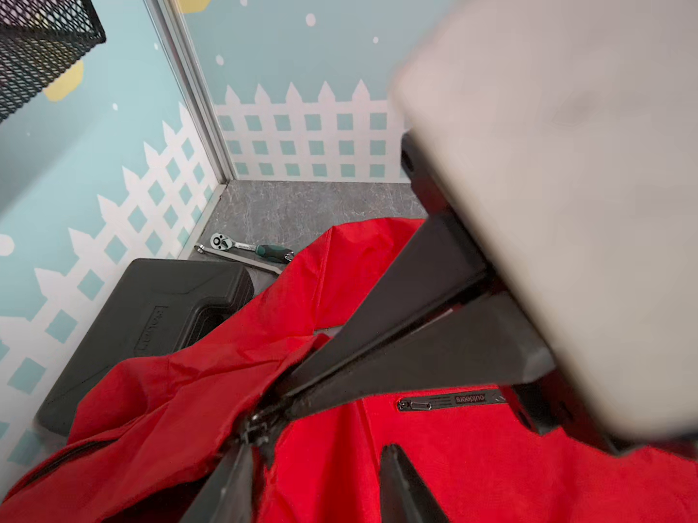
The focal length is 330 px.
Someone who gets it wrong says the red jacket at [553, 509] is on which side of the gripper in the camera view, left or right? left
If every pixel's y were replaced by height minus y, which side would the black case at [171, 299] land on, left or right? left
